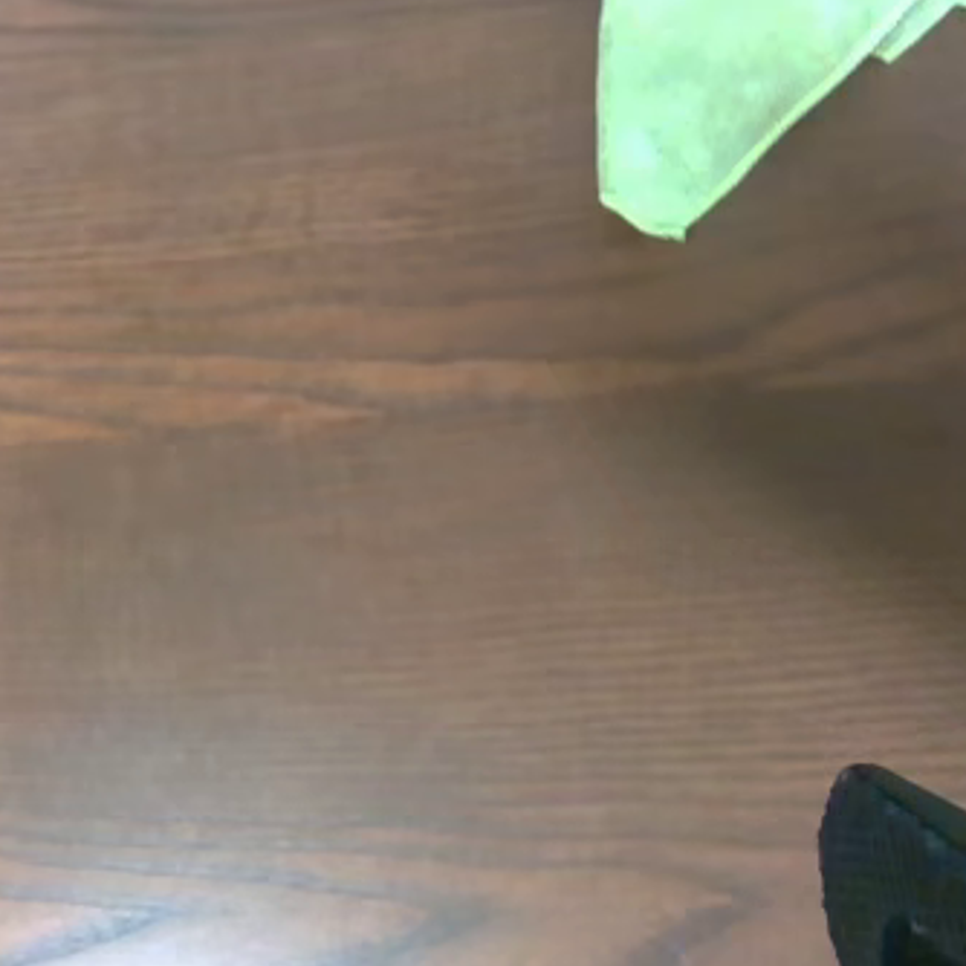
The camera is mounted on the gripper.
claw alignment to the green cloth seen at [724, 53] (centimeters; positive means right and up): 14.7, 7.9
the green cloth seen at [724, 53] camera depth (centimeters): 37.5
